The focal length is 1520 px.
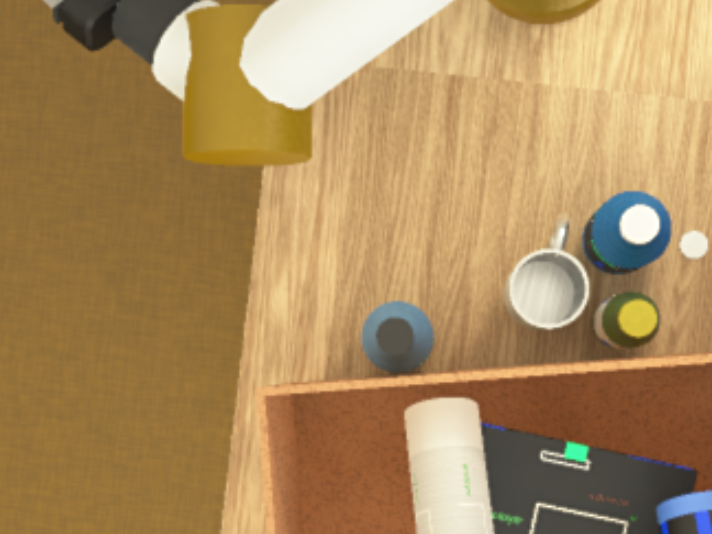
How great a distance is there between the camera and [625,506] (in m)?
1.243

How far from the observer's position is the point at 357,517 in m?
1.378

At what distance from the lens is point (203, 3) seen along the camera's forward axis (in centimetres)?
126.7

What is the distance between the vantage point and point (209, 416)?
7.178ft

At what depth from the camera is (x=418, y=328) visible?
1.235 m

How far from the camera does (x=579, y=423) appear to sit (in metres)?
1.372
